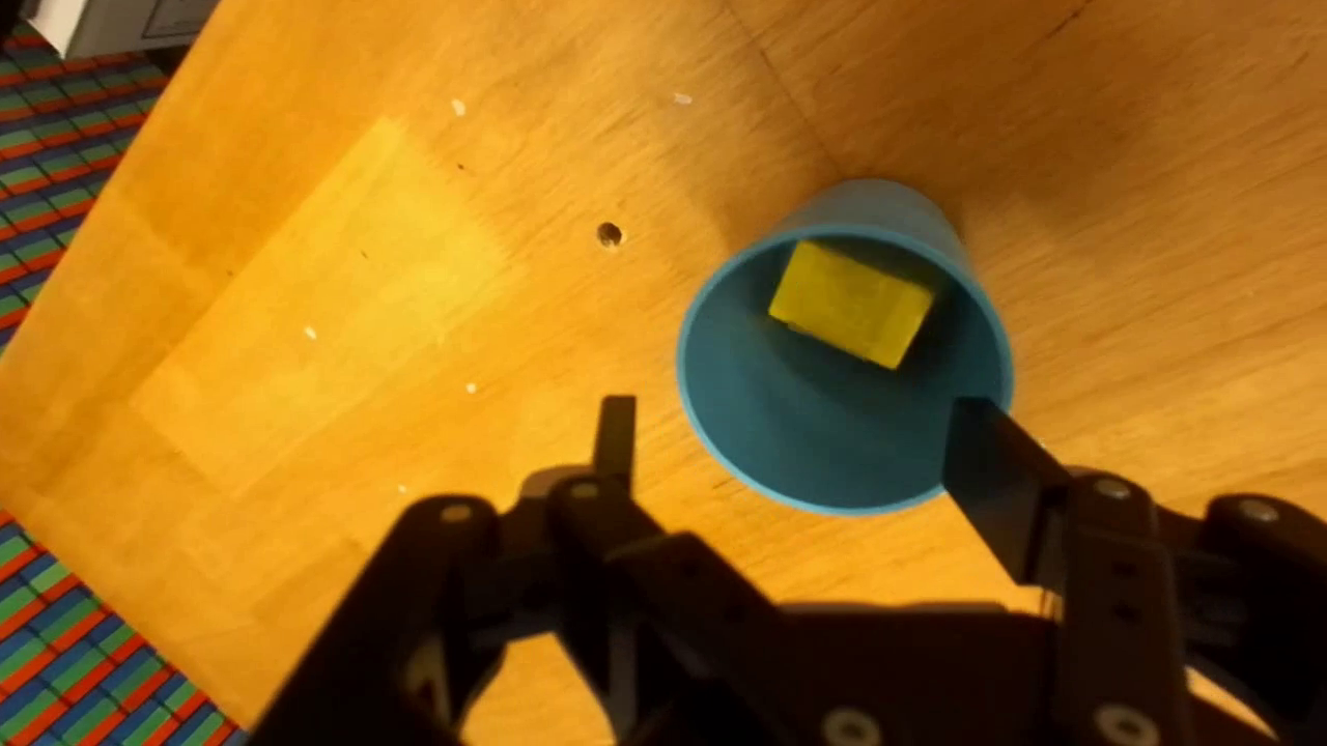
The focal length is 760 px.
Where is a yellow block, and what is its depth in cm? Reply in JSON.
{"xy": [852, 304], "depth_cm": 19.4}
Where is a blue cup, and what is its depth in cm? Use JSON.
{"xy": [830, 452], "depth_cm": 20.1}
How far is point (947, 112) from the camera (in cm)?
22.7
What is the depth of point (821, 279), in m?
0.194
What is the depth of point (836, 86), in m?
0.235
